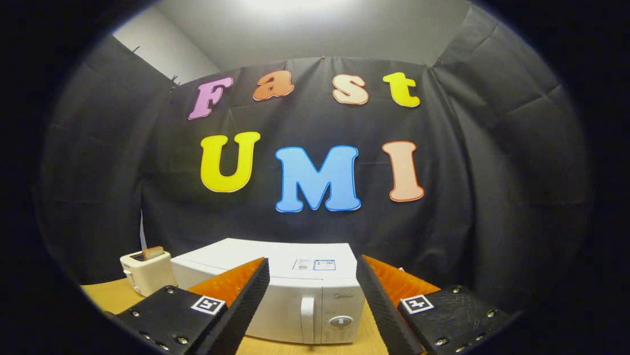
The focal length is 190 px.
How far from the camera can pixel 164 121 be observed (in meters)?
0.853

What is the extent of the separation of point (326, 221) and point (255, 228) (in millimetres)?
293

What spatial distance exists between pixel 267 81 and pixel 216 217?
851mm

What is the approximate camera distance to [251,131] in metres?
0.822

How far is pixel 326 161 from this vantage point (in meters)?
0.758

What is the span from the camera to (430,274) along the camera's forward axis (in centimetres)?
55.7

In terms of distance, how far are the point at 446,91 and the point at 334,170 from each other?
77.0 centimetres

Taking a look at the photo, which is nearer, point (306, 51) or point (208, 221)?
point (208, 221)

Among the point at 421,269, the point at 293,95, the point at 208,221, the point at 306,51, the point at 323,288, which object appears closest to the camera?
the point at 323,288

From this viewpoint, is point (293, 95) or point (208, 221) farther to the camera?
point (293, 95)

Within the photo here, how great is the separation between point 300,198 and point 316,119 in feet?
1.319

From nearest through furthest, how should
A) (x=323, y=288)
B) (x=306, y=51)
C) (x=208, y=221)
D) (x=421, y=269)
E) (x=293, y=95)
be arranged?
(x=323, y=288) < (x=421, y=269) < (x=208, y=221) < (x=293, y=95) < (x=306, y=51)

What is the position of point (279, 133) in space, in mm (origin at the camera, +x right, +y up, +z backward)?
(-159, 225, -808)

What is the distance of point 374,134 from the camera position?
30.15 inches

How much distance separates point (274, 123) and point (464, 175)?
866mm

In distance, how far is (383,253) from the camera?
64.3cm

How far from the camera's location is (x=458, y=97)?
2.010 feet

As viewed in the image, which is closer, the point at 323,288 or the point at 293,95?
the point at 323,288

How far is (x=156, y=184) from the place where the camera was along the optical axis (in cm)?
75.3

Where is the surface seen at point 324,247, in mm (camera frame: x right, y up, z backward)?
(25, -208, -459)

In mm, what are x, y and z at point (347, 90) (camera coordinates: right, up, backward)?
(159, 497, -833)

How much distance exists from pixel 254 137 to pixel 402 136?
662mm

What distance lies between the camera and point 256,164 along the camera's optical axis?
0.779 meters
